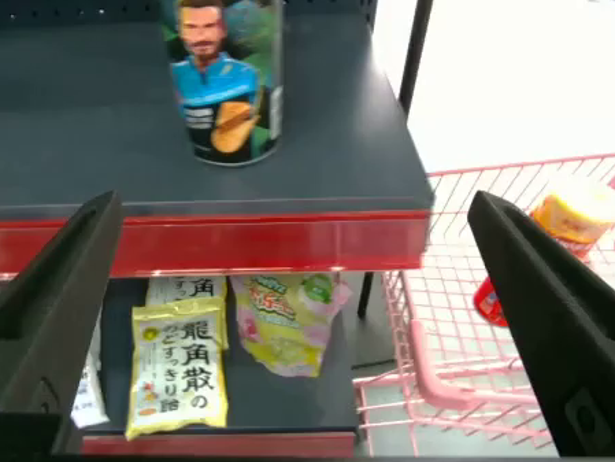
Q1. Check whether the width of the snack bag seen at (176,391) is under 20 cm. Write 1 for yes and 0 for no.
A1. 1

